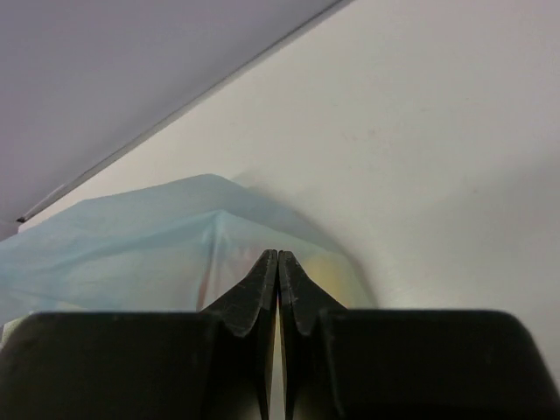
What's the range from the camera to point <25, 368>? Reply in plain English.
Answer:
It's 29 mm away.
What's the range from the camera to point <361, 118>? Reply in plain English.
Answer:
It's 435 mm away.
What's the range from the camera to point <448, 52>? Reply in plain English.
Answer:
It's 401 mm away.
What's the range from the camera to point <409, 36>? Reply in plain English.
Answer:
It's 434 mm away.
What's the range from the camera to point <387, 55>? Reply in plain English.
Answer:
It's 443 mm away.
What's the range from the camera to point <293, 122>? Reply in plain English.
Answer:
It's 489 mm away.
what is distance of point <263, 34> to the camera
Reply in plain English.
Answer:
Roughly 561 mm.
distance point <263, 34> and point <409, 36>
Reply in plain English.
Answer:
Straight line: 238 mm.
